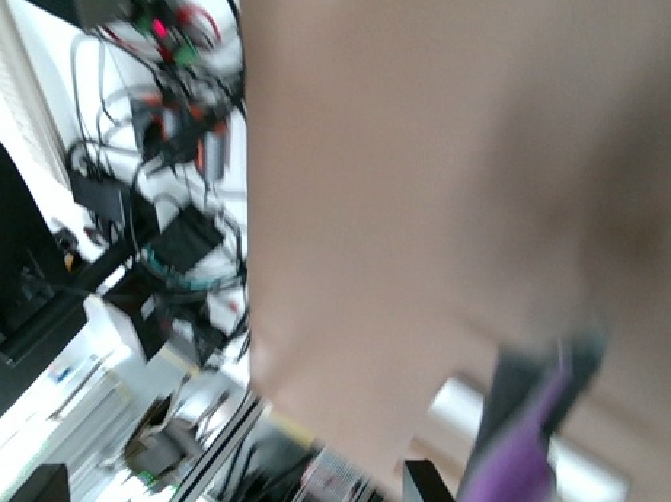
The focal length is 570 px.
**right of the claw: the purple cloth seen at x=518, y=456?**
yep

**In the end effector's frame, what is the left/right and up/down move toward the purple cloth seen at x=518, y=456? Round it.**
right: 0.16 m, down: 0.08 m

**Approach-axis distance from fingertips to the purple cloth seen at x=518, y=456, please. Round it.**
0.17 m

